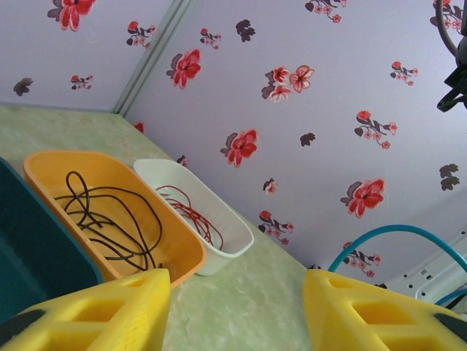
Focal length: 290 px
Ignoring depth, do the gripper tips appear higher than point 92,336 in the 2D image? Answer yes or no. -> Yes
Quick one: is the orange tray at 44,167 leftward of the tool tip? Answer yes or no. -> Yes
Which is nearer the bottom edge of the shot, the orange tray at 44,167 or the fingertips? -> The fingertips
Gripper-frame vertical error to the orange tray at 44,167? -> 0.099 metres down
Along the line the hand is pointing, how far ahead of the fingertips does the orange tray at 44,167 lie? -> 0.256 metres
